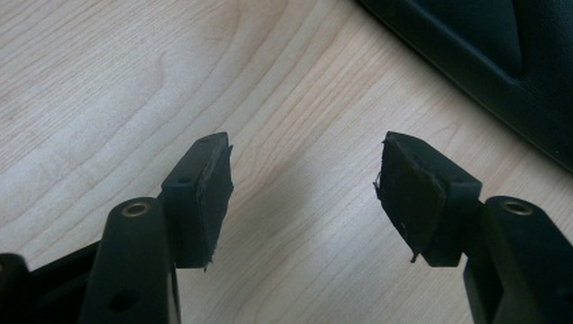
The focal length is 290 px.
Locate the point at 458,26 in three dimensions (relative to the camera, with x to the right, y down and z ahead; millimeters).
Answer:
(88, -69, 148)

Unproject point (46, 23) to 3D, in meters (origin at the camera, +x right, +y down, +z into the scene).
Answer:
(-0.116, -0.067, 0.141)

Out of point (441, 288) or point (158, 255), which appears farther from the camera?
point (441, 288)

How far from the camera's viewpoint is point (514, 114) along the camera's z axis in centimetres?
15.6

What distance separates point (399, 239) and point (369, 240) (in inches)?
0.65

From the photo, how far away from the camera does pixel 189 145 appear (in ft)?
0.47

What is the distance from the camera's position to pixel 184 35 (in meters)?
0.15

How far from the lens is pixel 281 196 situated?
14.7 centimetres

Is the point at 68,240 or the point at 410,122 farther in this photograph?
the point at 410,122

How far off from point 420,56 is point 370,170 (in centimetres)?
7.5

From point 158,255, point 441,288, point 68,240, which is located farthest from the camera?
point 441,288

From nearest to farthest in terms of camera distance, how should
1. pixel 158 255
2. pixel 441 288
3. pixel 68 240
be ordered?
pixel 158 255 < pixel 68 240 < pixel 441 288

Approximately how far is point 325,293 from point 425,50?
13.9cm

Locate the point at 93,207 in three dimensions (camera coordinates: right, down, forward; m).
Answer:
(-0.089, 0.021, 0.134)

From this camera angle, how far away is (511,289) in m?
0.06

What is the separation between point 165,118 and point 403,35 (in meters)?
0.13

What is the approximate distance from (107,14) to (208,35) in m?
0.05

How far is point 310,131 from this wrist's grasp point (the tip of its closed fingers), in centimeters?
4.8

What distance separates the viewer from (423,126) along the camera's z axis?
16.3cm

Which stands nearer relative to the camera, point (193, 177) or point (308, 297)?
point (193, 177)

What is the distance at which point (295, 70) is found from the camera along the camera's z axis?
0.514 feet

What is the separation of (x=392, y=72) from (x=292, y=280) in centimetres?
12.4

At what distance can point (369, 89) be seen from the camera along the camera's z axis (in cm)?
16.1

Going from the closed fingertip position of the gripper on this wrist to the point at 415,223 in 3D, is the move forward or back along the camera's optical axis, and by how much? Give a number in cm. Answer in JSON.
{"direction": "back", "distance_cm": 2.0}

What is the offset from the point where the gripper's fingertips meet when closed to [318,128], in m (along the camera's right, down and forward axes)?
(0.012, -0.013, 0.047)

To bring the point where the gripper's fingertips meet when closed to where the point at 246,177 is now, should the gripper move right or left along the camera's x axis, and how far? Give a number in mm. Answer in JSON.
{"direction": "left", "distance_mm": 25}

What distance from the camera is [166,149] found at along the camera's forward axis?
5.60 inches
